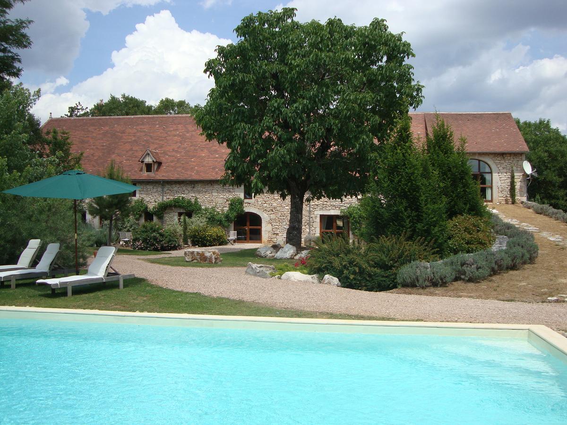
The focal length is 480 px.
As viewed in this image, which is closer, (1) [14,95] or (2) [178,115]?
(1) [14,95]

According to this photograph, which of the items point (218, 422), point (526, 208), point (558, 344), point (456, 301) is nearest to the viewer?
point (218, 422)

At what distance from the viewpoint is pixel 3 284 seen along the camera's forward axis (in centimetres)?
1071

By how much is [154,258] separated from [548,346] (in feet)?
46.8

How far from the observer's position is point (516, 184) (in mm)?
29484

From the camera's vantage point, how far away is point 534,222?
2247cm

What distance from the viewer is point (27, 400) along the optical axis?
5.09 metres

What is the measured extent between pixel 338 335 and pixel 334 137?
41.7 feet

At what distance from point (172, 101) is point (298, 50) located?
102 ft

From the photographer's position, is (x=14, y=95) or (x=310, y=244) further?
(x=310, y=244)

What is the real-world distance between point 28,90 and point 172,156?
1291 cm

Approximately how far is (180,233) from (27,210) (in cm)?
1215

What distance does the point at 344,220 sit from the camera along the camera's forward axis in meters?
26.8

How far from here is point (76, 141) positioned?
2938 centimetres

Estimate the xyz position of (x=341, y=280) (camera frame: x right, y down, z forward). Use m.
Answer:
(1.36, 1.59, 11.30)

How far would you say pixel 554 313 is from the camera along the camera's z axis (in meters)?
7.95

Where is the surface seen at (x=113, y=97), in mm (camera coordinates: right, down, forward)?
(-15368, -10337, 43719)

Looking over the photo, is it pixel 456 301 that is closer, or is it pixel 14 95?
pixel 456 301

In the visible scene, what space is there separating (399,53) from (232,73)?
21.2 feet

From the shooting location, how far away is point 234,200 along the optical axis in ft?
87.1

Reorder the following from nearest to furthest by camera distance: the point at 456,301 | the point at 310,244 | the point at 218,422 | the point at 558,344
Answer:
the point at 218,422, the point at 558,344, the point at 456,301, the point at 310,244

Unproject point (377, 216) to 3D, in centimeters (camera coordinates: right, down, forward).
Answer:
(270, 13, 1396)

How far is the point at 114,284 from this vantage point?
10.7m
